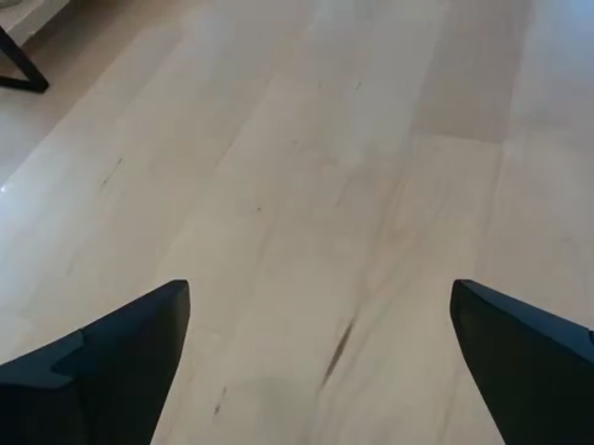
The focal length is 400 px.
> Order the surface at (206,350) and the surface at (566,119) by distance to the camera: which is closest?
The surface at (206,350).
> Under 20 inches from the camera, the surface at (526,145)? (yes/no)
Yes.
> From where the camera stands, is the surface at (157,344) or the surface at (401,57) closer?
The surface at (157,344).
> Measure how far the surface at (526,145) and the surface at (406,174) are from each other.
2.3 inches.
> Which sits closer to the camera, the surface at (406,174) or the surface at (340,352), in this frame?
The surface at (340,352).
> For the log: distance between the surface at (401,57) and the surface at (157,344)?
9.0 inches.
